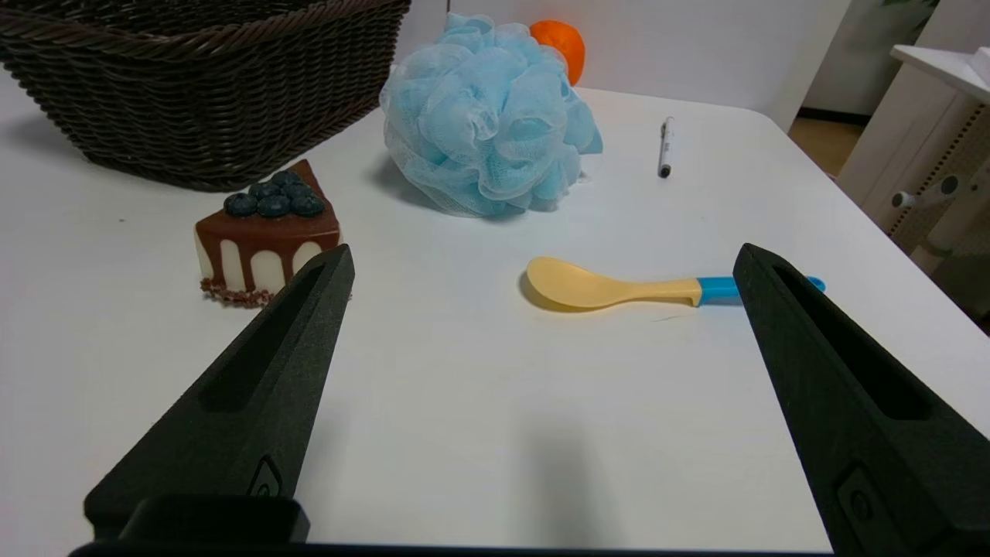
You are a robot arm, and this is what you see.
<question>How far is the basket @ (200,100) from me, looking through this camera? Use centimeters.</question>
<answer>28.8 cm</answer>
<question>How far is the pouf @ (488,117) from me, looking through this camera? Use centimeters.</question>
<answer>29.1 cm</answer>
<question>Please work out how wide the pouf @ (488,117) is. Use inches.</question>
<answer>5.3 in</answer>
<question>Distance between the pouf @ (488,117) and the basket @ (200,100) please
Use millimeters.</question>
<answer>166 mm</answer>
